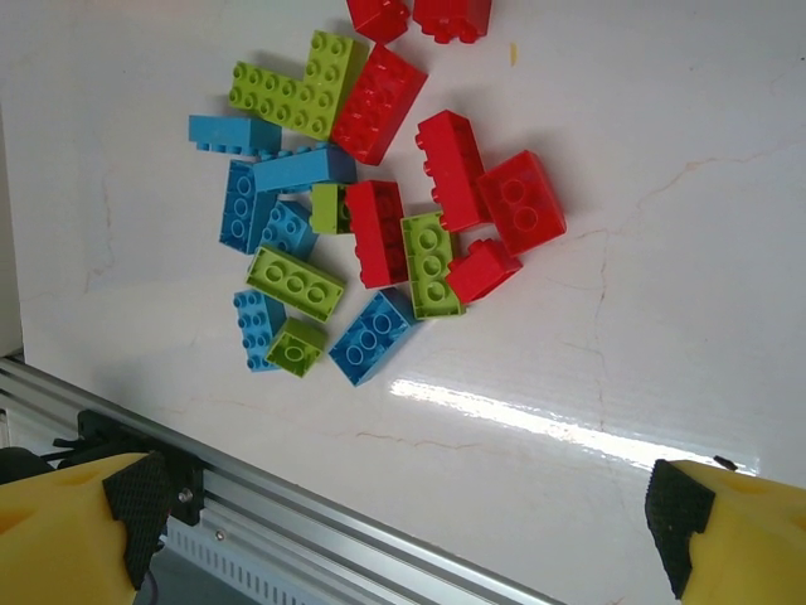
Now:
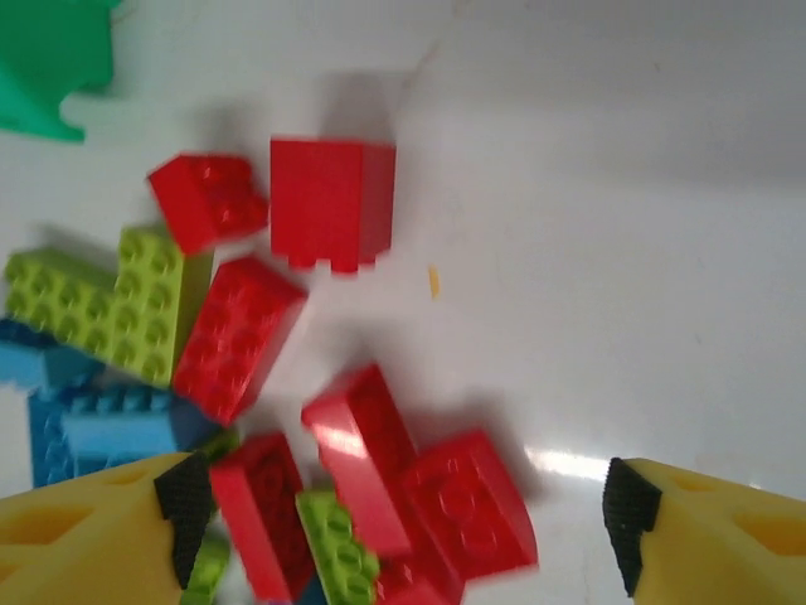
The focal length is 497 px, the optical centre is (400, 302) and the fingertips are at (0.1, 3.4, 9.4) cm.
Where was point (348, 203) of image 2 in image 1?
out of view
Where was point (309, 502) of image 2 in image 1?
[409, 225]
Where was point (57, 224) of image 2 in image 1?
[267, 52]
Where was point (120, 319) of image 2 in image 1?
[302, 94]
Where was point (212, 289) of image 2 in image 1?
[367, 63]
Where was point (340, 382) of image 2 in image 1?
[446, 113]
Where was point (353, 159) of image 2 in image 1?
out of view
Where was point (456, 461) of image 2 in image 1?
[515, 168]
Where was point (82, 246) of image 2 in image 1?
[282, 62]
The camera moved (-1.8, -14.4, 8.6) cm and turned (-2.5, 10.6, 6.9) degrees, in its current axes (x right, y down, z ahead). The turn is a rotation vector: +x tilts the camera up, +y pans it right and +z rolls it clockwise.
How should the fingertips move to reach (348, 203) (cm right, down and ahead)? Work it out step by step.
In image 1: out of view, so can't triangulate
Depth by eye ≈ 15.3 cm
Right of the camera = (x − centre x) × depth / focal length = (348 − 400) × 15.3 / 497 = -1.6 cm
Down from the camera = (y − centre y) × depth / focal length = (203 − 302) × 15.3 / 497 = -3.0 cm
From the fingertips = (right, down, depth) − fingertips = (-1.6, -3.0, 15.3) − (0.1, 3.4, 9.4) = (-1.7, -6.4, 5.9) cm
Is that point where the fingertips would close? no
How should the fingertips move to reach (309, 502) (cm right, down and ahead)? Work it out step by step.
In image 1: (409, 225)
Lens distortion: small
With the camera's turn undone = (409, 225) rotated by (2.5, -10.6, -6.9) degrees = (305, 206)
Parallax in y = 206 − 502 = -296 px
Pixels from centre = 206 − 302 = -96 px
Depth = (focal length × move down − pixels from centre × move ahead) / parallax = (497 × (-14.4) − (-96) × 8.6) / (-296) = (-7156.8 − (-825.6)) / (-296) = -6331.2 / (-296) = 21.4 cm
Right of the camera = (x − centre x) × depth / focal length = (309 − 400) × 21.4 / 497 = -3.9 cm
Down from the camera = (y − centre y) × depth / focal length = (502 − 302) × 21.4 / 497 = 8.6 cm
From the fingertips = (right, down, depth) − fingertips = (-3.9, 8.6, 21.4) − (0.1, 3.4, 9.4) = (-4.0, 5.2, 12.0) cm
Is that point where the fingertips would close? no
